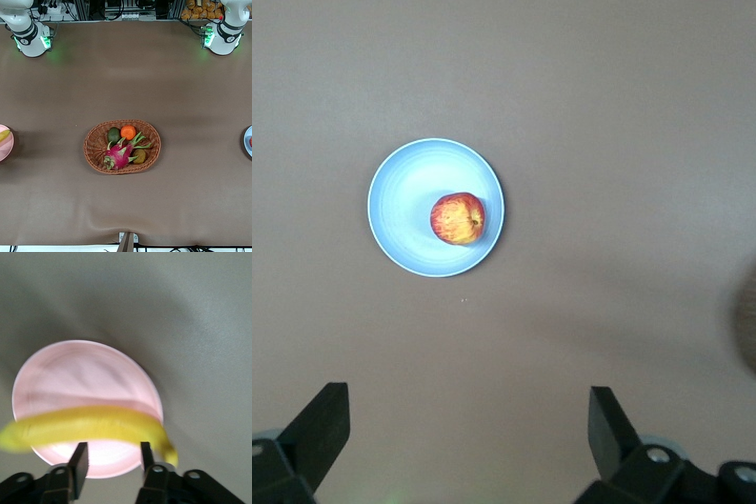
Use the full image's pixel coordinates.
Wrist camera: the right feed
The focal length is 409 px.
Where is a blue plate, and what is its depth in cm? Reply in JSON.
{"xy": [403, 200], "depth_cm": 60.8}
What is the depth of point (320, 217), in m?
0.627
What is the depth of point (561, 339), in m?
0.632
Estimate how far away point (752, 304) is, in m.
0.607
